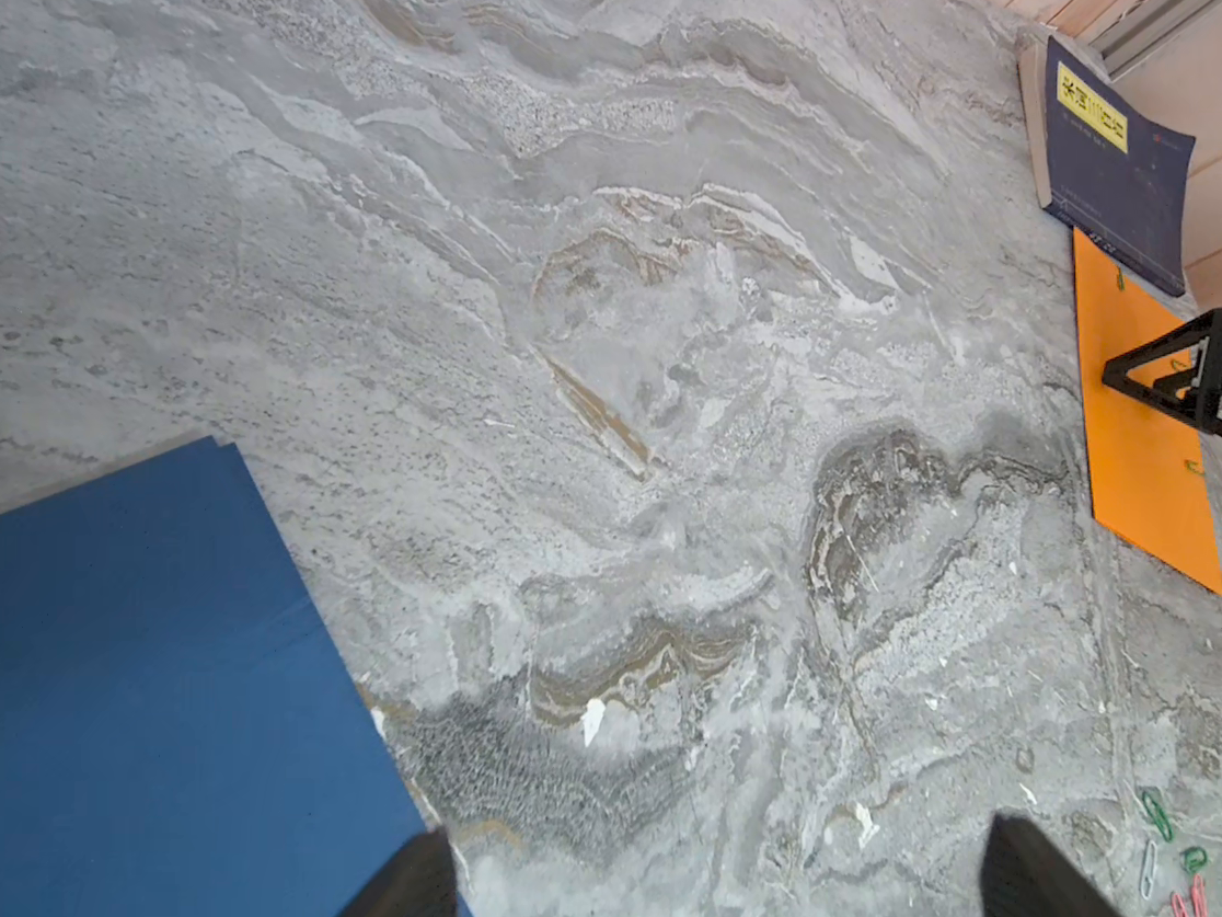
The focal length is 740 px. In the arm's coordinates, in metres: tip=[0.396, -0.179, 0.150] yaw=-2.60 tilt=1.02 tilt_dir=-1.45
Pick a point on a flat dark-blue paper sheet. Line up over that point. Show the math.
Flat dark-blue paper sheet: pixel (30, 731)
Spot straight below the gripper: (447, 823)
Gap right in the image ≈ -0.091 m
Gap up in the image ≈ 0.018 m
Image right, in the arm's axes = (cos(yaw), sin(yaw)) = (cos(-2.60), sin(-2.60)) = (-0.857, -0.516)
Image up, in the arm's axes = (-sin(yaw), cos(yaw)) = (0.516, -0.857)
Move = gap right × image right + gap up × image up = -0.091 × (-0.857, -0.516) + 0.018 × (0.516, -0.857) = (0.087, 0.032) m
Goal = tip + move = (0.396, -0.179) + (0.087, 0.032) = (0.483, -0.147) m
Length of the move = √(0.087² + 0.032²) = 0.093 m
Lined up before the move (within 0.02 m)? 0.093 ≥ 0.02, so no
